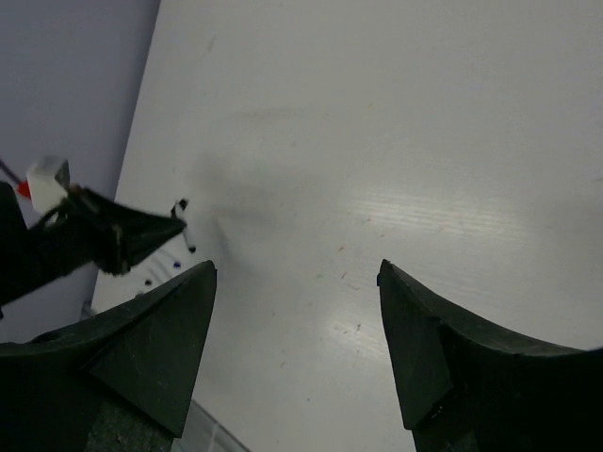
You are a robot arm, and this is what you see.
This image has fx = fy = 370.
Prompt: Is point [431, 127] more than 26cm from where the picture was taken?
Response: Yes.

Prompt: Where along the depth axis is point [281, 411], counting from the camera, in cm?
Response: 40cm.

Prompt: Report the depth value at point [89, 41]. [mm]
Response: 733mm.

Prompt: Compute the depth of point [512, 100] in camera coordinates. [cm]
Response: 29cm.

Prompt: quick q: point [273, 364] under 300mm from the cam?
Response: No.

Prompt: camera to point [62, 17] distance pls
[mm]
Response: 697mm.

